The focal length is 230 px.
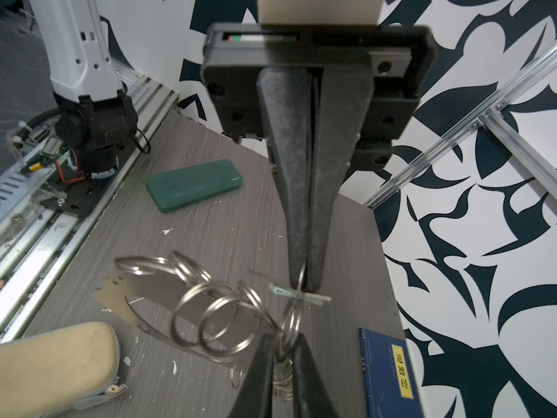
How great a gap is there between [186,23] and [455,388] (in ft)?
3.149

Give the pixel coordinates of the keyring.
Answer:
(214,322)

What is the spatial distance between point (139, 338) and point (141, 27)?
61.6 centimetres

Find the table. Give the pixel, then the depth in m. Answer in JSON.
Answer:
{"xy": [219, 232], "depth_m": 0.485}

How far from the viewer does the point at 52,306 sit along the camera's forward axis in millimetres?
308

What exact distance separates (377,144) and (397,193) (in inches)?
30.44

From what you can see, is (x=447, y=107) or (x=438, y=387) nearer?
(x=438, y=387)

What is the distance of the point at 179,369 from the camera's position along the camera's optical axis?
334 millimetres

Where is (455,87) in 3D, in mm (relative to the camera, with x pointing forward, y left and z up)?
(598, -460, 295)

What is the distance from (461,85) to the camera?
59.3 centimetres

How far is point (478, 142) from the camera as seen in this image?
0.621 metres

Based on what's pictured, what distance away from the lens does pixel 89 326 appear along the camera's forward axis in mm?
284

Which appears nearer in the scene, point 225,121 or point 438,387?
point 225,121

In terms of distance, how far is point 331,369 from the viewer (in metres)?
0.444

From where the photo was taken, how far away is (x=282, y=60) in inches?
3.77

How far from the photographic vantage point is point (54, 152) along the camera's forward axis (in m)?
0.379

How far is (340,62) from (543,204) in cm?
63.7

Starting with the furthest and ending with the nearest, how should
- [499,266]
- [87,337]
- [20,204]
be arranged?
[499,266]
[20,204]
[87,337]

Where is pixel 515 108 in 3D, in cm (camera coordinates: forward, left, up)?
(56.9, -59.2, 23.5)
